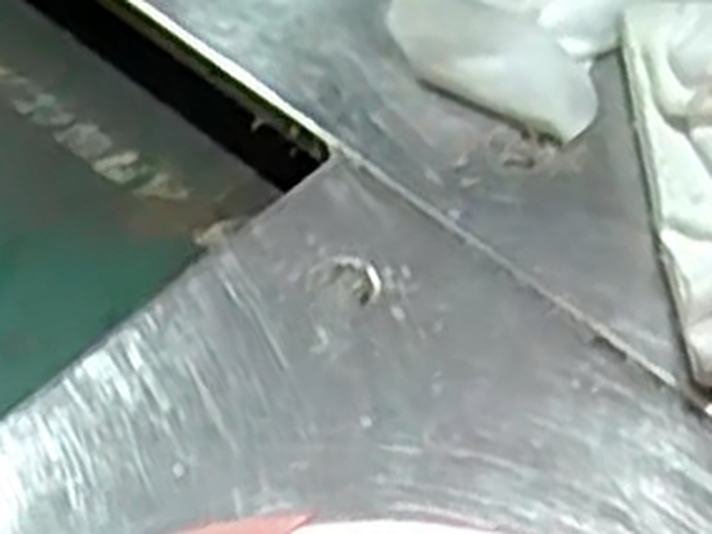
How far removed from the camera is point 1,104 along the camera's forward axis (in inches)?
19.15

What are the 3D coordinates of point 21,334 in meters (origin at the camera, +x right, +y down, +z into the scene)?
(-0.095, 0.020, 0.433)

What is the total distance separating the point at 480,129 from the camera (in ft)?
1.442

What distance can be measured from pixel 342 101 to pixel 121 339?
4.24 inches

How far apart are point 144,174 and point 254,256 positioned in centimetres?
7.7

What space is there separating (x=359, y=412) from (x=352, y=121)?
10.4 cm

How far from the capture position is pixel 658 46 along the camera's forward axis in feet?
1.382

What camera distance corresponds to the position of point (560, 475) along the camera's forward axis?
1.207ft

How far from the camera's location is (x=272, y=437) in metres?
0.371

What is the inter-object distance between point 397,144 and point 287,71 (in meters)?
0.046

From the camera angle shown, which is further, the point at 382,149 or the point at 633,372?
the point at 382,149

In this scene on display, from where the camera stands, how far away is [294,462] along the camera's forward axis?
1.202ft

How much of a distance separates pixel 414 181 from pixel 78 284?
0.103 meters

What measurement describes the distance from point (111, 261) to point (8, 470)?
0.329 ft

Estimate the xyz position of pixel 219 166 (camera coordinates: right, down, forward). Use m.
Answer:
(-0.042, -0.031, 0.470)

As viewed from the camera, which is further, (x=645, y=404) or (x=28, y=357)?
(x=28, y=357)

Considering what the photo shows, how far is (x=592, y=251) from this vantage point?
41.2 centimetres

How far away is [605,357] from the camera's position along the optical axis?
0.390 m

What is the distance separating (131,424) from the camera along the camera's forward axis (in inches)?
14.60

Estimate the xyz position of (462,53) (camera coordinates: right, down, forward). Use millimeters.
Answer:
(31, -62, 437)
